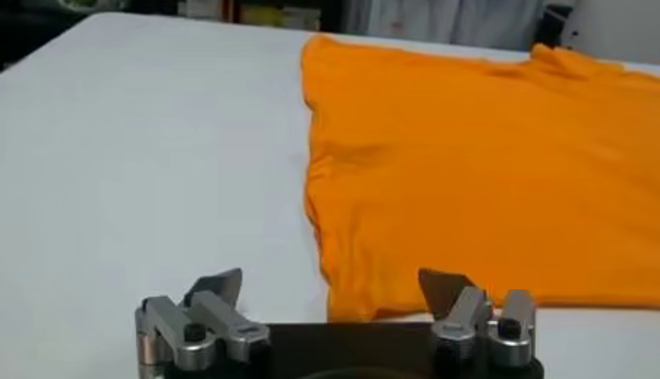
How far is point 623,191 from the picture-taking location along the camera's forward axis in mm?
373

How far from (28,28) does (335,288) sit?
1.84 m

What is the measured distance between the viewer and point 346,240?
279 millimetres

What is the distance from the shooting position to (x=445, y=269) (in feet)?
0.89

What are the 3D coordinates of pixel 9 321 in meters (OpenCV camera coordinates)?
(-0.145, 0.060, 0.211)

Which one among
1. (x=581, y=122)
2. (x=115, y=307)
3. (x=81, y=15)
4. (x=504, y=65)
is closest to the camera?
(x=115, y=307)

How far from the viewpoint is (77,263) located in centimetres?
24.6

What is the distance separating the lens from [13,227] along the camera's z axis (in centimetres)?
26.3

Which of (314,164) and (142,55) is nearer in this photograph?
(314,164)

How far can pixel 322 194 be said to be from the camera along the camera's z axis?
1.037ft

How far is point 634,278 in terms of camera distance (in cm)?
28.5

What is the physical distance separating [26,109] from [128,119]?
0.08 metres

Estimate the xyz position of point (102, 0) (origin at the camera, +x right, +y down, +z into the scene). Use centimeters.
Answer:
(-79.7, -65.8, 159.6)

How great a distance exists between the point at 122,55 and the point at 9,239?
0.31 m

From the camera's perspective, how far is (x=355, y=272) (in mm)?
259

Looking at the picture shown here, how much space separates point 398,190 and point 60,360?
0.736ft

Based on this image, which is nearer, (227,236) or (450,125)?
(227,236)

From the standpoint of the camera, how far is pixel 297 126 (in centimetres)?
41.0

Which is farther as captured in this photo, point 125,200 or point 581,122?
point 581,122

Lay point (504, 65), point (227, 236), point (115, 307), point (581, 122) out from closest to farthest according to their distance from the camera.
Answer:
point (115, 307) < point (227, 236) < point (581, 122) < point (504, 65)

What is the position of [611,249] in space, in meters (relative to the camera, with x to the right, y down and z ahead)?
(0.178, 0.038, 0.308)

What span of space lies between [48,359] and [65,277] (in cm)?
4.9

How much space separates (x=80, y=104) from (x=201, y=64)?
14.9cm
